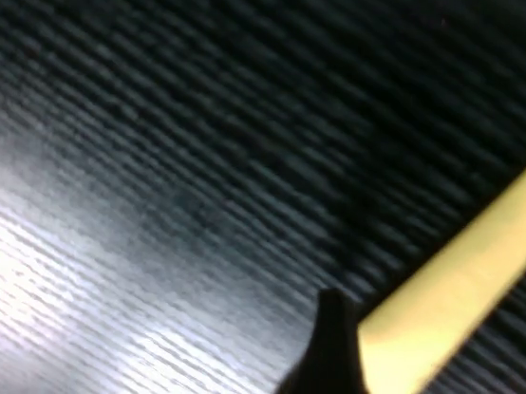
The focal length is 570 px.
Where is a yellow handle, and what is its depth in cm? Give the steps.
Location: (415, 331)
Edge pixels: (453, 240), (505, 293)
Apparent size = sqrt((505 - 453)^2 + (293 - 240)^2) = 74 px
True size ≈ 1.8 cm
Distance from the camera = focal length * true size / apparent size = 570 * 1.8 / 74 = 13.9 cm
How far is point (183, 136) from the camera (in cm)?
13.8
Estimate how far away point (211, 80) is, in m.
0.135
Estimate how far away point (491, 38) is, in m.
0.126
